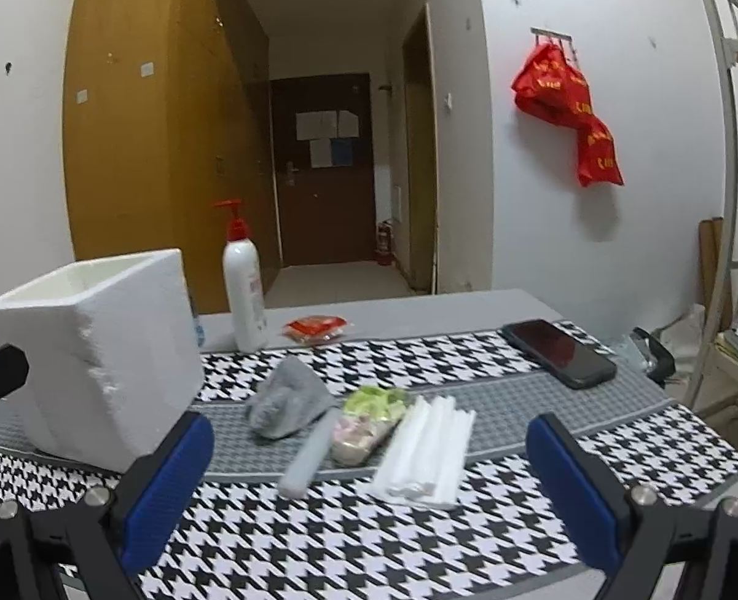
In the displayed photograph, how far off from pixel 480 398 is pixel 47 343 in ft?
1.299

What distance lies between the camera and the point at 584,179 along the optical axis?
1.280 meters

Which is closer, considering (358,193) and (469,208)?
(469,208)

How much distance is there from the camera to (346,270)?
3.777 meters

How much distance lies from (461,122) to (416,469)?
1.673m

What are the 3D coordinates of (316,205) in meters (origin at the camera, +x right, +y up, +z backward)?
(-0.555, 1.000, -3.859)

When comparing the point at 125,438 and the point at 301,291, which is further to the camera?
the point at 301,291

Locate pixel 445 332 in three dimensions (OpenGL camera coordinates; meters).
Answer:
(0.106, -0.045, -0.513)

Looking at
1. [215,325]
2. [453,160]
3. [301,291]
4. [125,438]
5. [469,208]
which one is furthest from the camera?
[301,291]

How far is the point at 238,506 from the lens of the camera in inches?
9.34

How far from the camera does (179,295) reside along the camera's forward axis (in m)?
0.355

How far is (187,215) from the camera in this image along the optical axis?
150.5 centimetres

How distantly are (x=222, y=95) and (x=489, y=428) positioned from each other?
2331mm

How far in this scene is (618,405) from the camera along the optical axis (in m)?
0.314

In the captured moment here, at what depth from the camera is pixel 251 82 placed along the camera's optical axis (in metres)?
2.623

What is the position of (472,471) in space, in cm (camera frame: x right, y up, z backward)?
(8.1, -13.3, -26.5)

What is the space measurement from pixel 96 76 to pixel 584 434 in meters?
1.954

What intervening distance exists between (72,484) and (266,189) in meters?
3.447

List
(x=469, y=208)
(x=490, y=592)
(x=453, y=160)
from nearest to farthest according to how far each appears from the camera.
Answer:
(x=490, y=592), (x=469, y=208), (x=453, y=160)

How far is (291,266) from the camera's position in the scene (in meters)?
4.043

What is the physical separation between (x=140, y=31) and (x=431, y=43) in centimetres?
155.5

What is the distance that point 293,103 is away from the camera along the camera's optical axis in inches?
137.23

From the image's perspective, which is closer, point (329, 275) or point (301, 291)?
point (301, 291)
